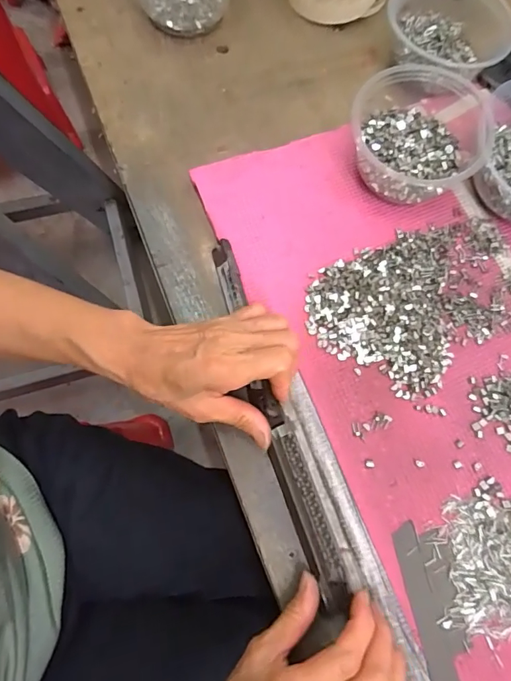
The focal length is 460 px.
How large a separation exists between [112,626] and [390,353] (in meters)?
0.406

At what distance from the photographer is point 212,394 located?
12.84 inches

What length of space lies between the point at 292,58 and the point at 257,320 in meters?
0.303

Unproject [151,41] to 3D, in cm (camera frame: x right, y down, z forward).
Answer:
(-10.2, -30.3, 46.3)

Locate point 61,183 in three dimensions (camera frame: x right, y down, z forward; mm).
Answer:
(-376, -310, 910)

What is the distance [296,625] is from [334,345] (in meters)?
0.200

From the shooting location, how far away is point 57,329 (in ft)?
1.071

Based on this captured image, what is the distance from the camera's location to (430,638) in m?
0.314

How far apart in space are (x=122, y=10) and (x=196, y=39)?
9.0 cm

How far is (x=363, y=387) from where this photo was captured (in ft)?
1.189

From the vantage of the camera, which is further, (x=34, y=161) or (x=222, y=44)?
(x=34, y=161)

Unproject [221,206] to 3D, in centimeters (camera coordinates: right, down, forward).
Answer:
(-2.8, -11.9, 40.1)

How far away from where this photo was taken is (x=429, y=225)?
15.86 inches

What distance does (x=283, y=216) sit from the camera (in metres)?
0.400

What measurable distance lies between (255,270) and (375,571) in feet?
0.822

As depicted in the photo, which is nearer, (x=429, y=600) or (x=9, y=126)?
(x=429, y=600)

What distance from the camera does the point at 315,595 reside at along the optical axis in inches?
12.08

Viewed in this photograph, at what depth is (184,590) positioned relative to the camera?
0.467 metres

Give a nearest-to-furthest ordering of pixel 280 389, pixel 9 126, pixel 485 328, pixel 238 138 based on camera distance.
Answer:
1. pixel 280 389
2. pixel 485 328
3. pixel 238 138
4. pixel 9 126

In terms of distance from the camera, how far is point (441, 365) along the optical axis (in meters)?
0.366

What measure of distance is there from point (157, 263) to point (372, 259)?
185 millimetres

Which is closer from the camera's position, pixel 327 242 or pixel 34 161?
pixel 327 242

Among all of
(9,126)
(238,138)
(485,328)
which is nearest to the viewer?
(485,328)
